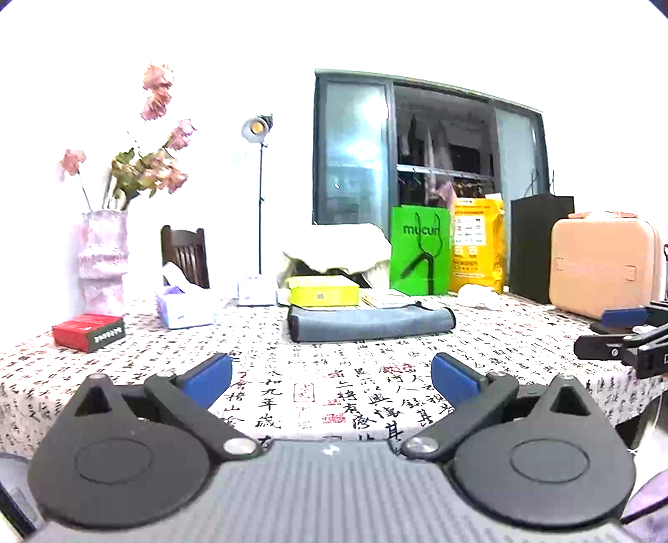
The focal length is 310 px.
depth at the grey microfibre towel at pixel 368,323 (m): 0.50
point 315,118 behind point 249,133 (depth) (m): 0.45
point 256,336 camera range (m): 0.51
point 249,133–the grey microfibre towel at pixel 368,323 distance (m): 1.76
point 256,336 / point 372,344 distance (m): 0.20
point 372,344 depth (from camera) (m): 0.48
